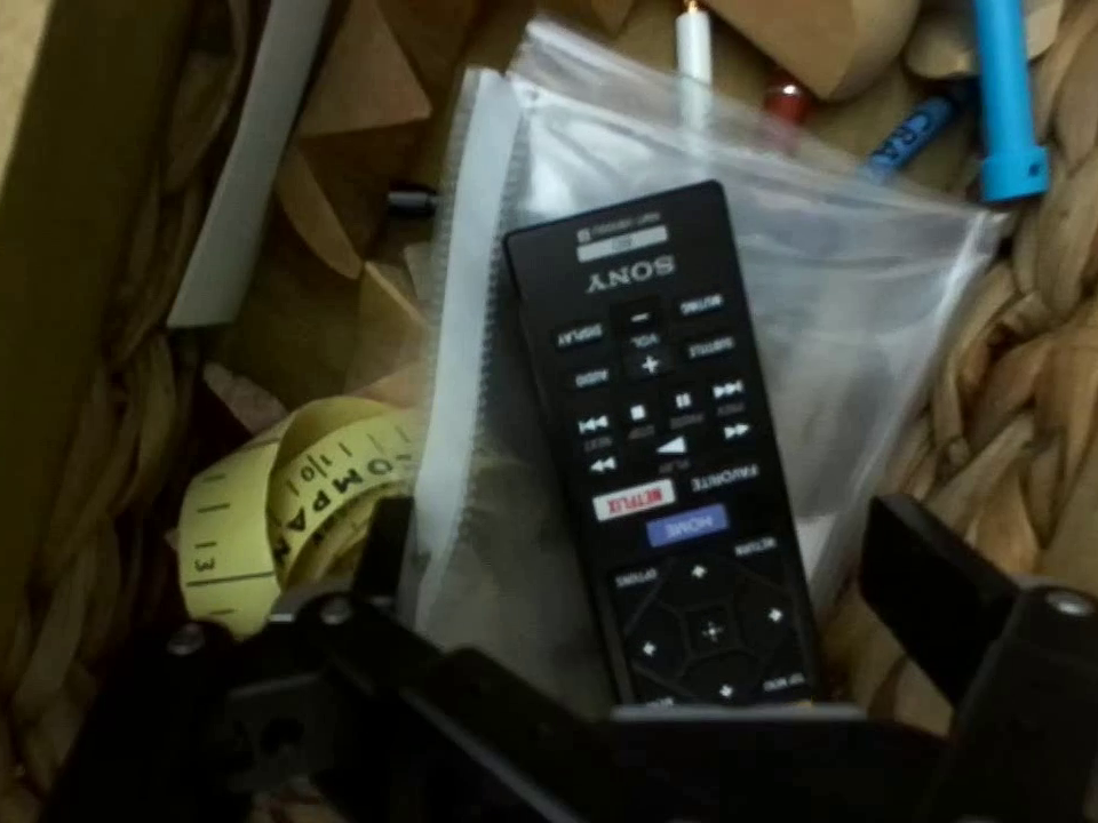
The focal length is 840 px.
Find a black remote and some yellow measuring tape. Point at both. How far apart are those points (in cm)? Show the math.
Black remote: at (626, 272), depth ≈ 15.9 cm
Yellow measuring tape: at (276, 521), depth ≈ 14.7 cm
Offset in the image plane ≈ 7.8 cm
Depth offset = 15.9 - 14.7 = 1.2 cm
Distance = √(offset in the image plane² + depth offset²) = √(7.8² + 1.2²) = 7.9 cm
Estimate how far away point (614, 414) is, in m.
0.159
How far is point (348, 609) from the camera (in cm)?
11.5
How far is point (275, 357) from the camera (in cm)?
18.6
